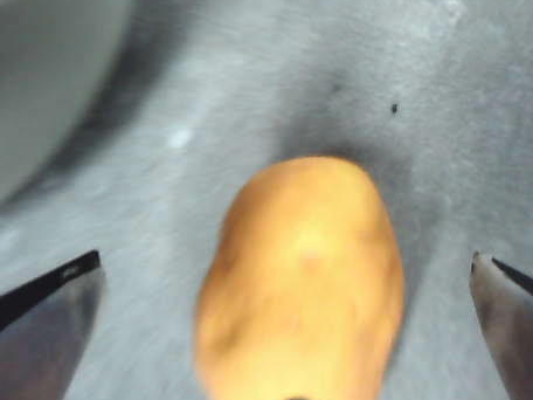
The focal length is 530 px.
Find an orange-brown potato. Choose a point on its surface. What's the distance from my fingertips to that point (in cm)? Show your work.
Where the fingertips would meet: at (289, 265), depth: about 13.4 cm
Orange-brown potato: at (299, 302), depth: about 12.3 cm
Ahead = object depth - fingertip depth = 12.3 - 13.4 = -1.1 cm
Right of the fingertips: about 0.2 cm
Down from the fingertips: about 0.7 cm
Straight-line distance = sqrt(ahead^2 + right^2 + down^2) = sqrt((-1.1)^2 + 0.2^2 + 0.7^2) = 1.3 cm
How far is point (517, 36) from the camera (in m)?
0.208
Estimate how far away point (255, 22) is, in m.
0.220
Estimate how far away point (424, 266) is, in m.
0.199
